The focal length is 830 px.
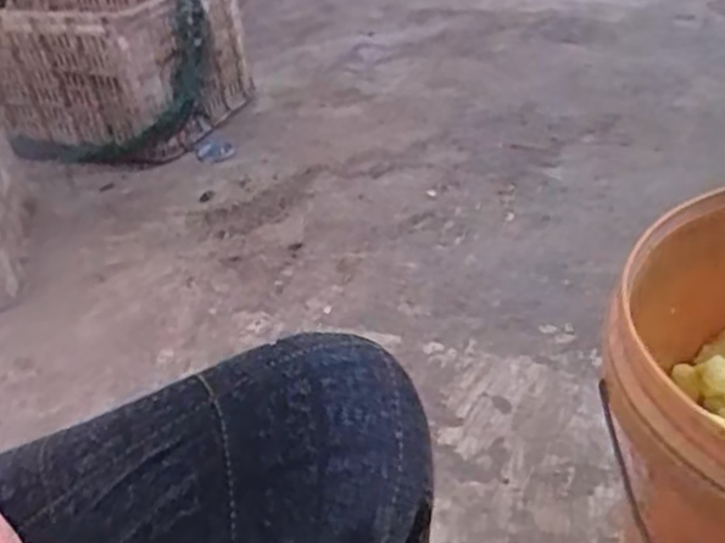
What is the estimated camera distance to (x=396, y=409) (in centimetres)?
34.4

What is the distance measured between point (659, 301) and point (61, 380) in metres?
0.79

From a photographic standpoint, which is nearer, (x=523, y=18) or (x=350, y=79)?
(x=350, y=79)

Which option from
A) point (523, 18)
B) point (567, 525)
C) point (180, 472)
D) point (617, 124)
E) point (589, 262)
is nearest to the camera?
point (180, 472)

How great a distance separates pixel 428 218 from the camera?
1.28 metres

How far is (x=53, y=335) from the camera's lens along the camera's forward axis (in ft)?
3.86

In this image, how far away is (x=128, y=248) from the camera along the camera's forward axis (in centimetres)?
129.1

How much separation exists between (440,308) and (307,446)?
2.688ft

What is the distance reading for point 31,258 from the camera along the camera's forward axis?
51.55 inches

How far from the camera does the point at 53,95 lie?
1552 mm

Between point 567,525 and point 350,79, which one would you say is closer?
point 567,525

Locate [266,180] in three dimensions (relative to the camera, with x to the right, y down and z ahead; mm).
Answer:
(-166, -158, 1442)

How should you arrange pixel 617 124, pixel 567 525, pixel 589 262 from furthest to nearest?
1. pixel 617 124
2. pixel 589 262
3. pixel 567 525

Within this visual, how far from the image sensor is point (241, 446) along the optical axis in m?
0.33

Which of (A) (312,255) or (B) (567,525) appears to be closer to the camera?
(B) (567,525)

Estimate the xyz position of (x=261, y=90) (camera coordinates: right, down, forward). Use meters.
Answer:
(-0.204, -0.367, 1.675)

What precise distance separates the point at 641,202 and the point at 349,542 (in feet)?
3.51

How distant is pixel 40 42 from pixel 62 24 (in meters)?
0.11

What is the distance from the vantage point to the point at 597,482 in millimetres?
848

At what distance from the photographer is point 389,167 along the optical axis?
1445 mm

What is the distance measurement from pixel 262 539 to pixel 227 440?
40 mm

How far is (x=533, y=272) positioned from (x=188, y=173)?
0.70 m

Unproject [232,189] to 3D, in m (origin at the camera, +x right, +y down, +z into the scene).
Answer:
(-0.227, -0.144, 1.457)
